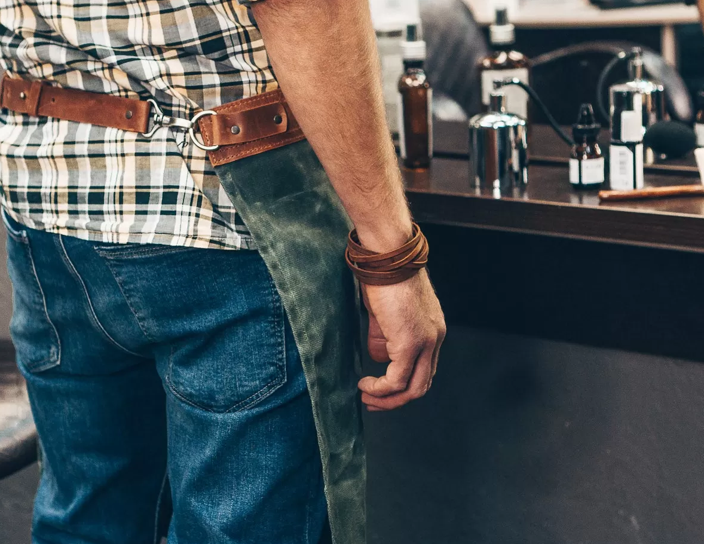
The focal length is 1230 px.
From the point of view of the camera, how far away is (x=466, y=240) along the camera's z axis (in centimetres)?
167

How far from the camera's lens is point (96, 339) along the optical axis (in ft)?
3.89

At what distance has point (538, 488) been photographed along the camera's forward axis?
5.66 feet

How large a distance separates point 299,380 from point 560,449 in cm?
69

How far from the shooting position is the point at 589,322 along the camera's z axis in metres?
1.60

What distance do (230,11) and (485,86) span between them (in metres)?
0.78

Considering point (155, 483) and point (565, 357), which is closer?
point (155, 483)

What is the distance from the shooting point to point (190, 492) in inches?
45.1

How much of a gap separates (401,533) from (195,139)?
968mm

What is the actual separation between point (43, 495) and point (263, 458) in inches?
13.3

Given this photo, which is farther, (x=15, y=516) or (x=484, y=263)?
(x=15, y=516)

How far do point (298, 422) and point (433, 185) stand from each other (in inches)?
18.9

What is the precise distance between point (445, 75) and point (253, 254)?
1.27 metres

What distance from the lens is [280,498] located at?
44.6 inches

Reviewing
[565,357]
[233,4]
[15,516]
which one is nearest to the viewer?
[233,4]

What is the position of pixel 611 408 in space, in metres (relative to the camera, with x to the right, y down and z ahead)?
(0.34, 0.18, 1.63)

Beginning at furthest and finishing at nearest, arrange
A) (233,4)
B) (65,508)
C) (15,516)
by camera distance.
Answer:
(15,516) → (65,508) → (233,4)

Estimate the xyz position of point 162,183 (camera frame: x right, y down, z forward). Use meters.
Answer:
(-0.17, -0.08, 1.09)

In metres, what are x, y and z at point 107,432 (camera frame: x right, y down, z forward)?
(-0.25, 0.16, 1.25)

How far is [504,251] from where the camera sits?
5.40 feet

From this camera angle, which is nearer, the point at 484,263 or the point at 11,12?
the point at 11,12

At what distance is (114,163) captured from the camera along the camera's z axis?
111 cm

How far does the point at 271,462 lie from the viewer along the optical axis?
1.12 meters
